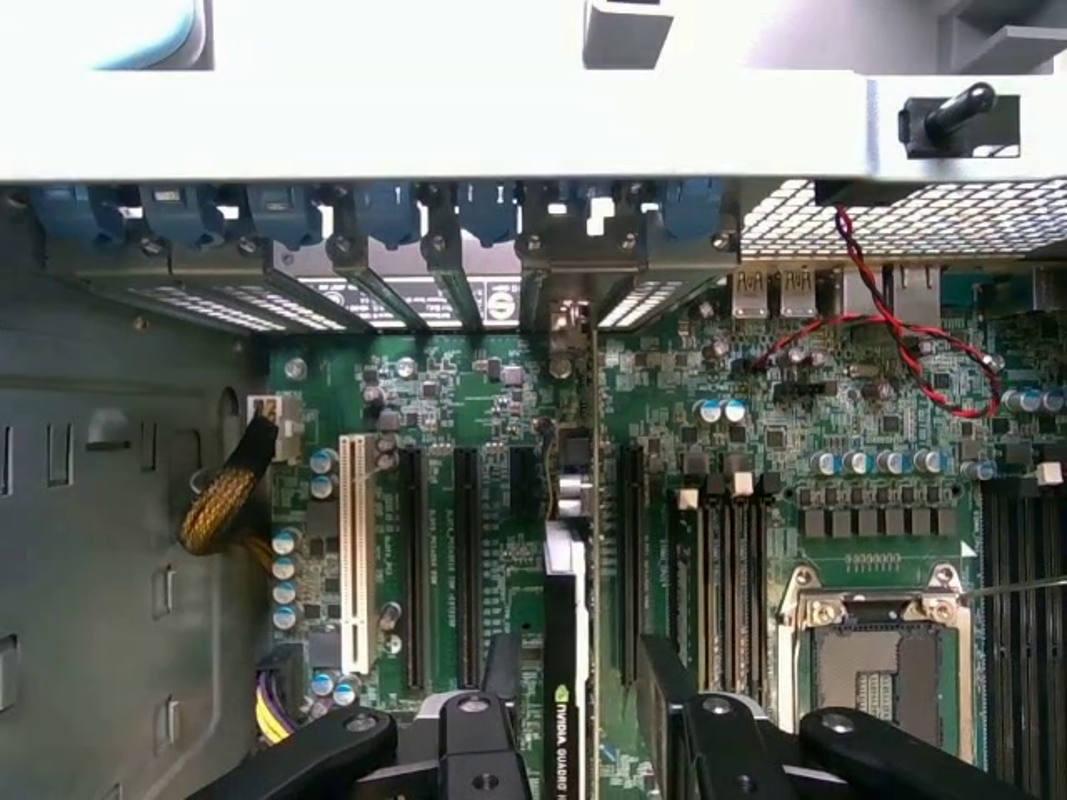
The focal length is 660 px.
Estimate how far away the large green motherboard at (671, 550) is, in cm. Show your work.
Actual size: about 26.4 cm
Edges: (299, 560), (982, 543)
Size in the image = sqrt((982 - 299)^2 + (560 - 543)^2) = 683 px
Distance from the camera = focal length * actual size / size in the image = 660 * 26.4 / 683 = 25.5 cm
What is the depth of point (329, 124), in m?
0.10
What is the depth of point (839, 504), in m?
0.25
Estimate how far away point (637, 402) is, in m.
0.25
